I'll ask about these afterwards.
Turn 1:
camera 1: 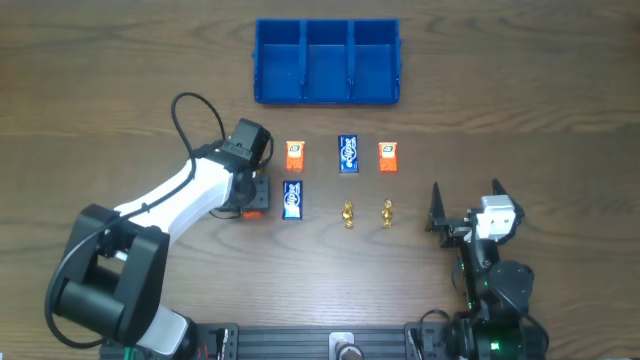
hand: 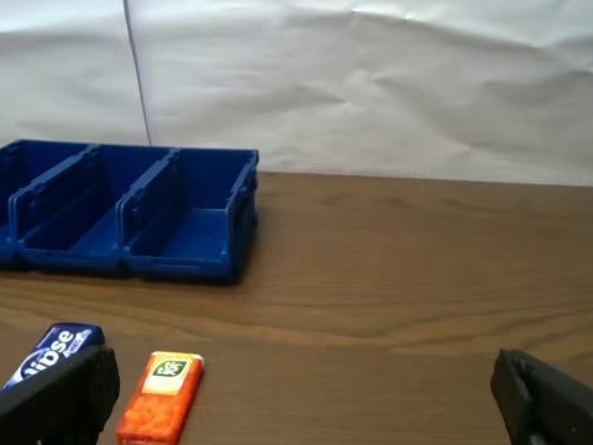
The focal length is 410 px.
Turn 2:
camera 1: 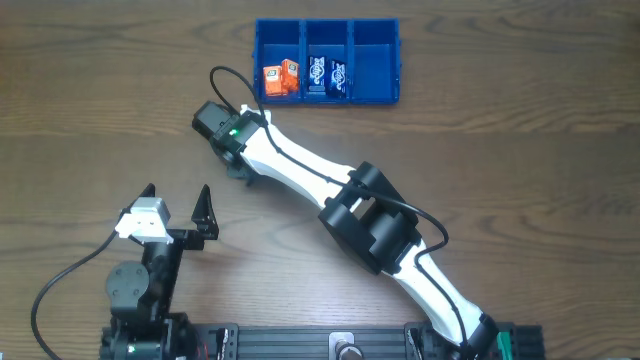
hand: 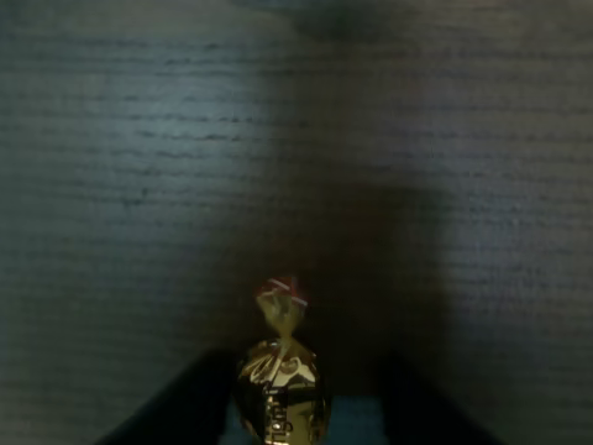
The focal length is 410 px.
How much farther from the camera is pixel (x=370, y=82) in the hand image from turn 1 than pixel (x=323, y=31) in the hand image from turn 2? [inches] 17.1 inches.
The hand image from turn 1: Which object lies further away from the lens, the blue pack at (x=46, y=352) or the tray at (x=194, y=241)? The tray.
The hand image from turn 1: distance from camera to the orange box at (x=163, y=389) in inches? About 10.4 inches.
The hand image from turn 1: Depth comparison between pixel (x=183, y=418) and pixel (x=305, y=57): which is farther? Pixel (x=305, y=57).
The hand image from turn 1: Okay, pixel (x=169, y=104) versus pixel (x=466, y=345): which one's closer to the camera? Pixel (x=466, y=345).
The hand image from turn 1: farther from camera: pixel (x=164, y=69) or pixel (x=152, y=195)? Pixel (x=164, y=69).
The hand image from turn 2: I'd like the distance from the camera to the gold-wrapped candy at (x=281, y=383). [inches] About 3.0 inches.
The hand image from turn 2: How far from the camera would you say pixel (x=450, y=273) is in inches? About 3.5 inches.
